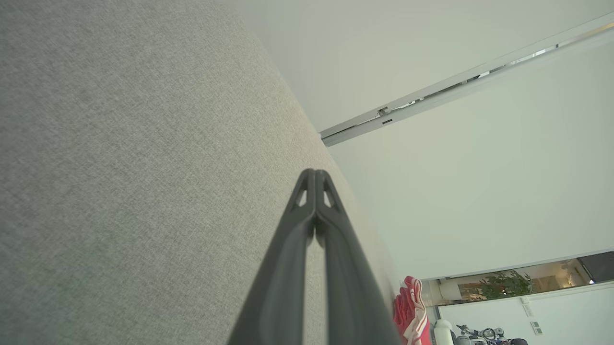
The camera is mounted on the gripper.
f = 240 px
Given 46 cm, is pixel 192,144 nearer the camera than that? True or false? true
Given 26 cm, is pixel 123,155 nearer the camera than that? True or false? true
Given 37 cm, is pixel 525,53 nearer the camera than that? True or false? false
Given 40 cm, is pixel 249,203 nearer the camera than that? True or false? true
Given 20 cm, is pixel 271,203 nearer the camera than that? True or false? false
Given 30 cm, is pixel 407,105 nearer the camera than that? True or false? false
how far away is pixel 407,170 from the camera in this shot The range from the camera to pixel 407,170 is 92.9 cm.
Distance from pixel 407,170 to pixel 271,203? Going straight from pixel 271,203 to pixel 407,170 covers 79.1 cm.
